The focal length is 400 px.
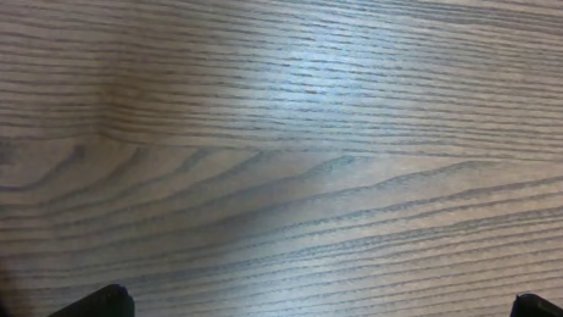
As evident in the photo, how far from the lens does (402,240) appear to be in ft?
0.81

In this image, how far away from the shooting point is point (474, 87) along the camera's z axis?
0.759 ft

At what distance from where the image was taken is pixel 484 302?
0.851ft

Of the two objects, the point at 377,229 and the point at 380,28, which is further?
the point at 377,229

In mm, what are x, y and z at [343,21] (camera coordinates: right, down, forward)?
(34, -76, 218)

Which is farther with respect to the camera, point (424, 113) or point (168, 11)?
point (424, 113)

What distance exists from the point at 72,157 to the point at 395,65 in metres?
0.18

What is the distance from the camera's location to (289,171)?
23.1 cm

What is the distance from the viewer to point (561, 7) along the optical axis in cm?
22.7

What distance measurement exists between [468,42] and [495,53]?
19 millimetres

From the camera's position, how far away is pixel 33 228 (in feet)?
0.73

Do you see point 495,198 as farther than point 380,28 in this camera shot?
Yes

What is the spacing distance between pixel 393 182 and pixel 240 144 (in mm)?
94

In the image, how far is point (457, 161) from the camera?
23.9cm

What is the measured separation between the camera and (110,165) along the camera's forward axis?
0.727ft

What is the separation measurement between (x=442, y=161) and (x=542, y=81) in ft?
0.27

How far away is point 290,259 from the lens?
0.24m

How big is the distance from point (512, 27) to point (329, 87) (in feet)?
0.39

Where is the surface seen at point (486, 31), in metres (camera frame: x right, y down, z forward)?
(0.123, -0.076, 0.226)

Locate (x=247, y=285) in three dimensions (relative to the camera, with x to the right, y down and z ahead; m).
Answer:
(-0.020, 0.077, 0.241)

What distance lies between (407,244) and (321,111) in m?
0.10
